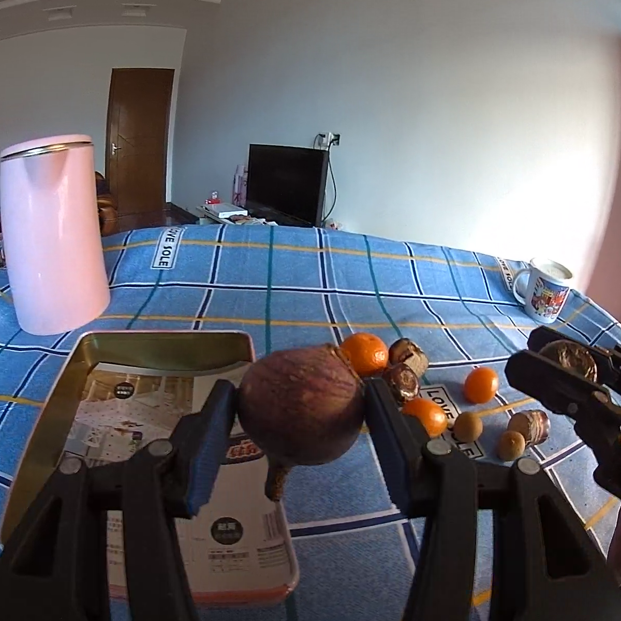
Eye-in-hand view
Suppose the gripper picks items starting from the bottom of the frame and working up. Which of the round purple-brown fruit at (x=300, y=410) or the pink kettle does it pick second? the pink kettle
If this photo were mirrored by mistake, on which side of the round purple-brown fruit at (x=300, y=410) would the printed mug appear, left or right? left
If this photo were mirrored left-to-right, would the pink kettle then appear to the left of the printed mug? no
If the image is read out row by row starting from the top, is the printed mug reached before the round purple-brown fruit at (x=300, y=410)? yes
To make the pink kettle as far from the camera as the printed mug, which way would the pink kettle need to move, away from the camera or toward the camera? away from the camera
The arm nudges the round purple-brown fruit at (x=300, y=410) directly toward the pink kettle. In which image direction does the round purple-brown fruit at (x=300, y=410) move, right or left? left
